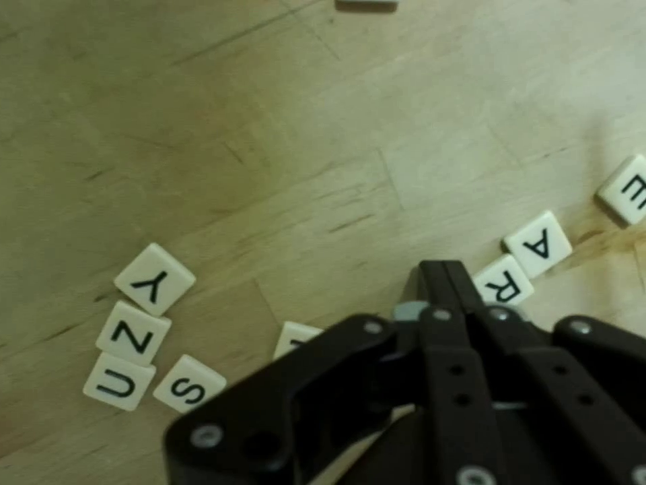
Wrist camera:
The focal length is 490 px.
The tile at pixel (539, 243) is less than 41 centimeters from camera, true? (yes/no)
yes
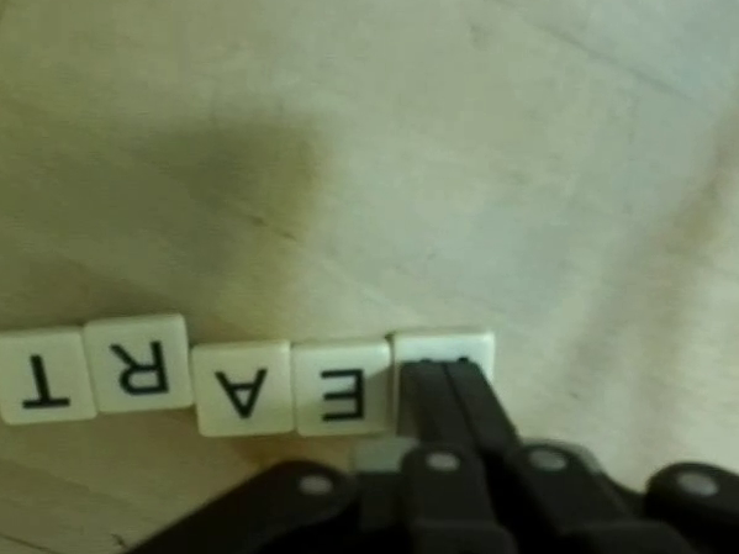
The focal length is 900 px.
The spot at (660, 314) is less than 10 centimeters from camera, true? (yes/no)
no
